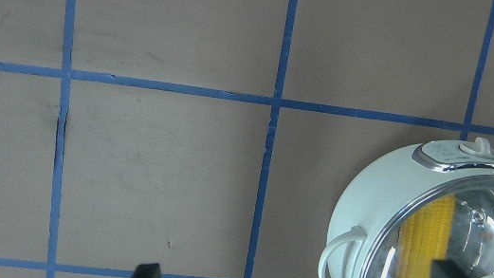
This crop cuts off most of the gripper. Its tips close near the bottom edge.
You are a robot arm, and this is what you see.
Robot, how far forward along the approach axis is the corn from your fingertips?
11.7 inches
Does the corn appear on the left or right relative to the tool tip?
right
